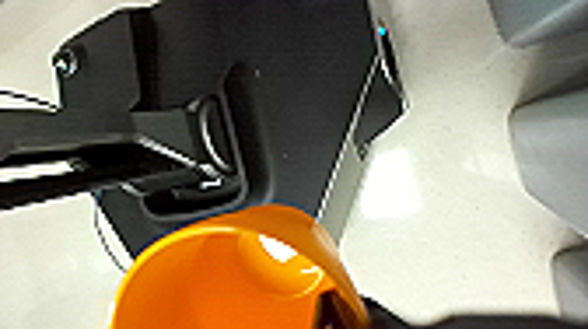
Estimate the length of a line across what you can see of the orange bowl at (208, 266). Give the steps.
Physical size ≈ 8.5 cm
Edges: (131, 266), (341, 266)
Apparent size = 341 − 131 = 210 px
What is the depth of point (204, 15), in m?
0.567
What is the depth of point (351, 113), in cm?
43.4
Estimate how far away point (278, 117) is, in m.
0.469
